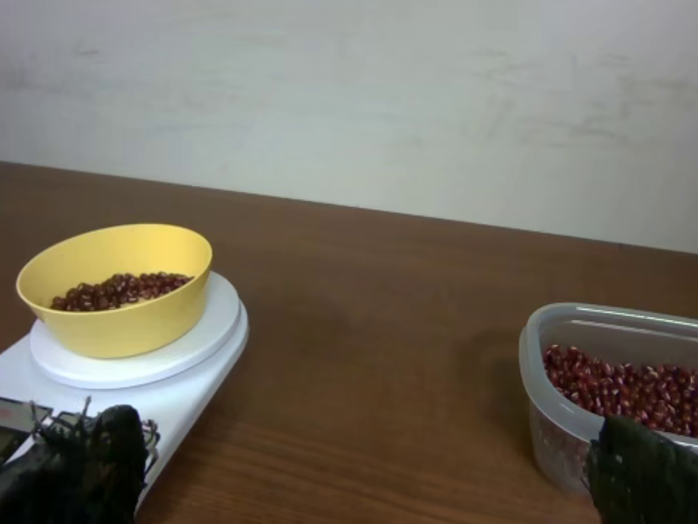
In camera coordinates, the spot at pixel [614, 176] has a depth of 542 millimetres.
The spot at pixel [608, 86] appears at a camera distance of 502 millimetres.
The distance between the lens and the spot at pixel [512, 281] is 484 millimetres.
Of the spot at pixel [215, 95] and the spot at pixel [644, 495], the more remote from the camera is the spot at pixel [215, 95].
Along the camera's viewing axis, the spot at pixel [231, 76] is 611 millimetres out.
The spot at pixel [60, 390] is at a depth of 308 millimetres.
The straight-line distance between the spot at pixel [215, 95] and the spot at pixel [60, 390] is 439 millimetres.
